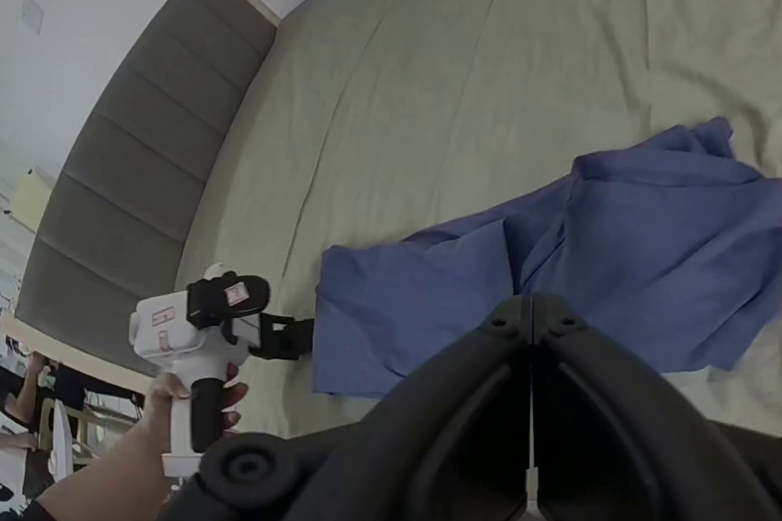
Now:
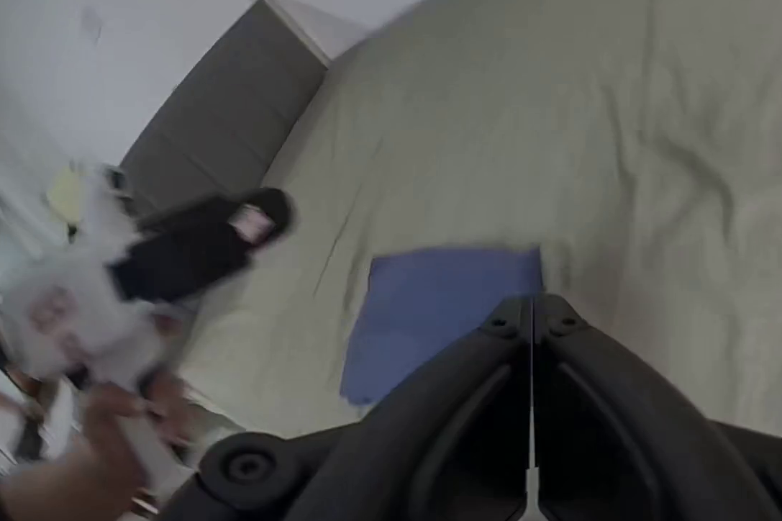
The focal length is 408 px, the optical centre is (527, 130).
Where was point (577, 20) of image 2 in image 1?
out of view
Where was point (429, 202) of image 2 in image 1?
[407, 152]
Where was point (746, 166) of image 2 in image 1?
[770, 86]
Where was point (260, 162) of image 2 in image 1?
[213, 133]
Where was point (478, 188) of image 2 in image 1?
[463, 130]
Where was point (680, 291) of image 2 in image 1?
hidden
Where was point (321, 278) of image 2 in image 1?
[292, 252]
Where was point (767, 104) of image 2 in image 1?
out of view
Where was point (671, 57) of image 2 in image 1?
out of view
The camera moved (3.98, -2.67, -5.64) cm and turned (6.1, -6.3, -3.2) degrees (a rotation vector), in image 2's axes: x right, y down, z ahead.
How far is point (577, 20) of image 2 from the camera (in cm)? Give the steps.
Same point in image 1: out of view, so can't triangulate
Depth ≈ 64.6 cm
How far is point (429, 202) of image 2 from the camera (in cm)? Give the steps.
Same point in image 1: (407, 152)
Lens distortion: small
Corrected for the turn = (407, 152) rotated by (-6.1, 6.3, 3.2) degrees = (451, 189)
Parallax in x = 451 - 429 = 22 px
Pixels from centre = 451 - 527 = -76 px
Depth = (focal length × move right - pixels from centre × move ahead) / parallax = (408 × 3.98 - (-76) × (-5.64)) / 22 = (1623.84 - 428.64) / 22 = 1195.2 / 22 = 54.3 cm
